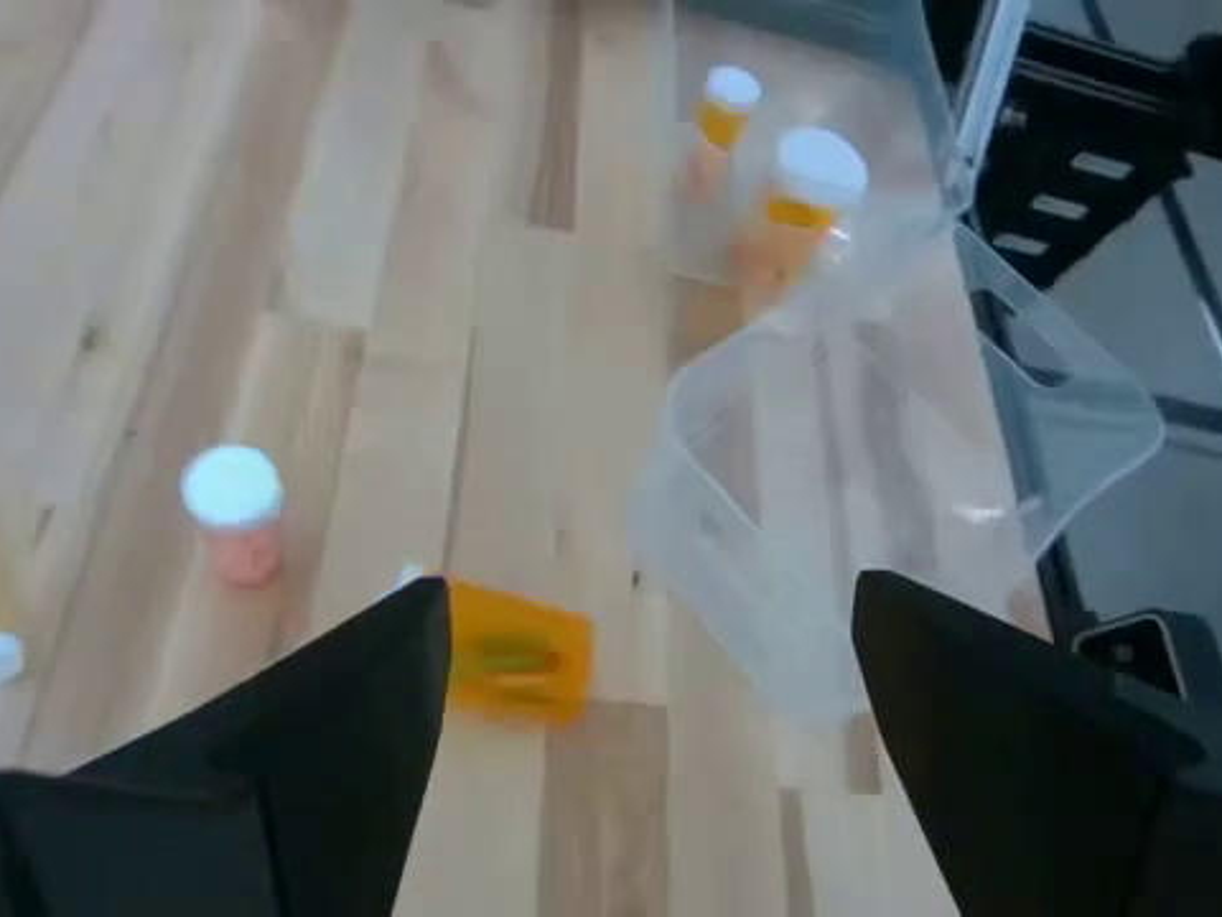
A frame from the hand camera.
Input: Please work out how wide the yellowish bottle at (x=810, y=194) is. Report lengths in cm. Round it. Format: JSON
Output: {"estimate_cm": 4}
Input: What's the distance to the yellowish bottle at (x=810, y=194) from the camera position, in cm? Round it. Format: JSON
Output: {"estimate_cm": 37}
